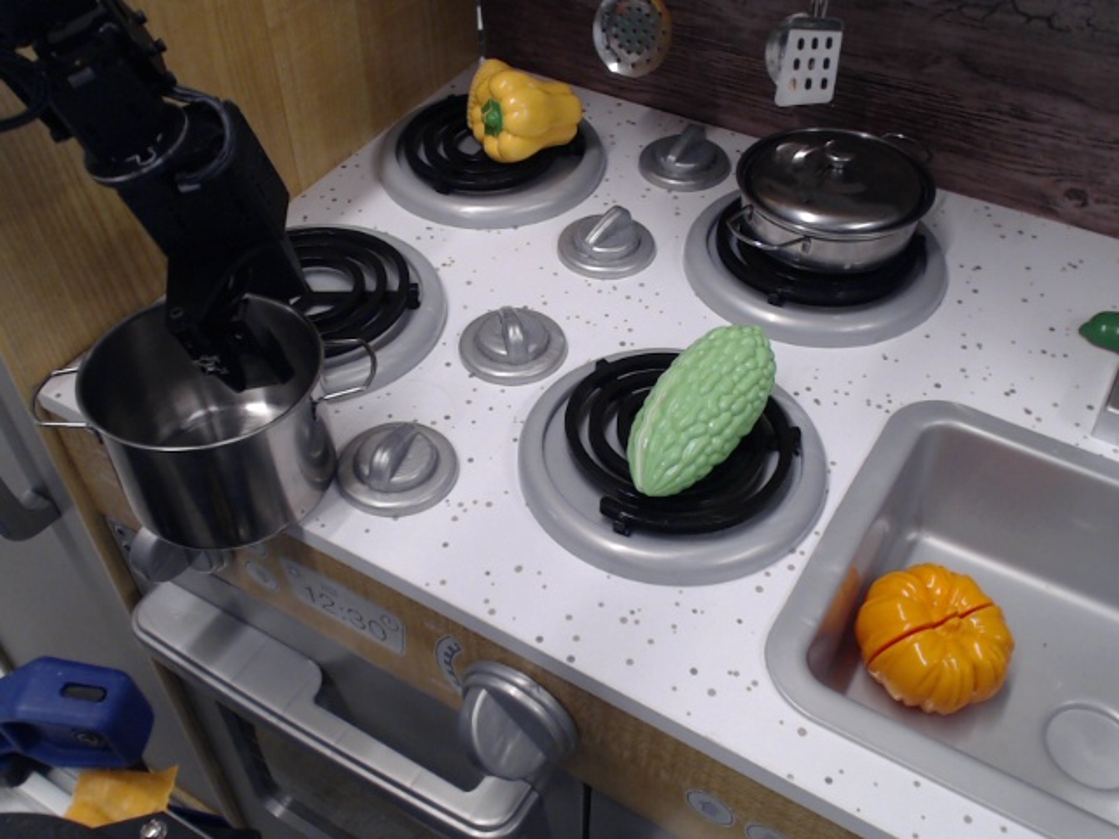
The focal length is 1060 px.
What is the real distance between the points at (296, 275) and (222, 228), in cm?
7.7
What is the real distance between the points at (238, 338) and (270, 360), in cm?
2.0
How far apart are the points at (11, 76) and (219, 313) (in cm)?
10.5
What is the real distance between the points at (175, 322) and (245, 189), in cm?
5.4
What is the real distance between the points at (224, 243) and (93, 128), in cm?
6.2
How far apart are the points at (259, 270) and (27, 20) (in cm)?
16.2
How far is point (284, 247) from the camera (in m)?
0.458
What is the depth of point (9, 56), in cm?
34.8
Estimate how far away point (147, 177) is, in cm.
36.8
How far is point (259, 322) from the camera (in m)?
0.418
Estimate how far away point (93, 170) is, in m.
0.373
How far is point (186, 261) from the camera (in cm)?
40.4
